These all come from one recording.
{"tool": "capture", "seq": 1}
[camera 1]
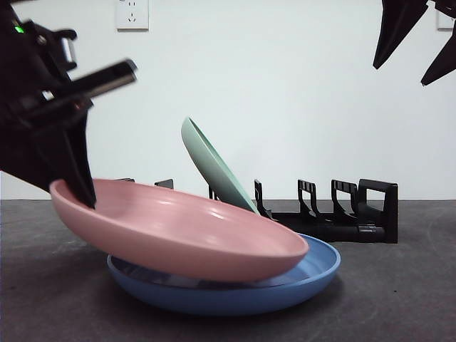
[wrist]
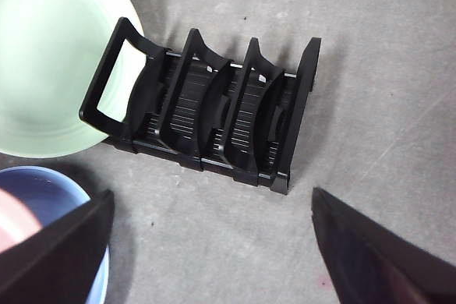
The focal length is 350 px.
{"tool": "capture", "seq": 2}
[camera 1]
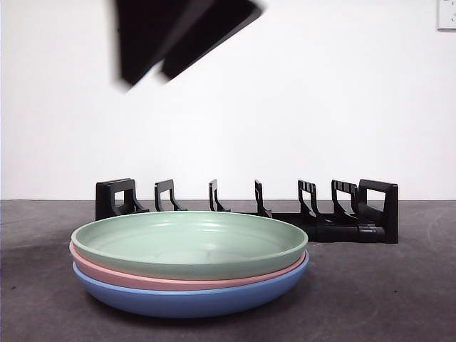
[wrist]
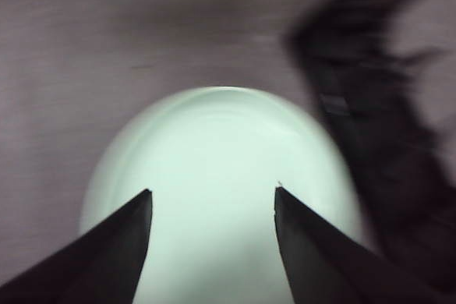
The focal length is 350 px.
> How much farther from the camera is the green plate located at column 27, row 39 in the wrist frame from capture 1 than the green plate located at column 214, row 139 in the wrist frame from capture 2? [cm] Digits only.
4.3
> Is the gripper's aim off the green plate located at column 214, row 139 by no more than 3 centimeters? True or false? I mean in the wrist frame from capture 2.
False.
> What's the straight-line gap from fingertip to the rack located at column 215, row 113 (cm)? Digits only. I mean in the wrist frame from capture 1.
22.4
